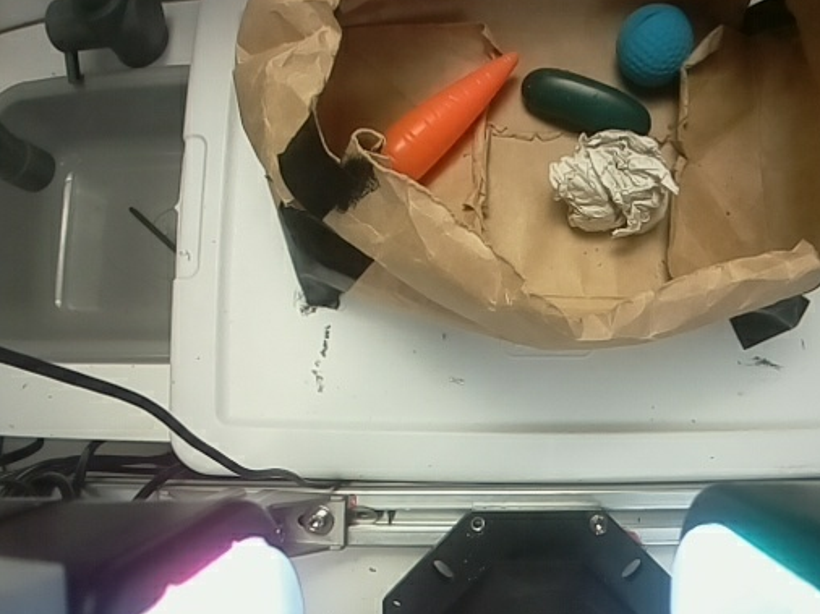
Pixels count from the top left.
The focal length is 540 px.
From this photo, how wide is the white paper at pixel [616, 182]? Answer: ~50 millimeters
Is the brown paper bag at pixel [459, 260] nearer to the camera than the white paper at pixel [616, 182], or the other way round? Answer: The brown paper bag
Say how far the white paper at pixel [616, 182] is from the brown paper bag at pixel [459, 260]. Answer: ~131 millimeters
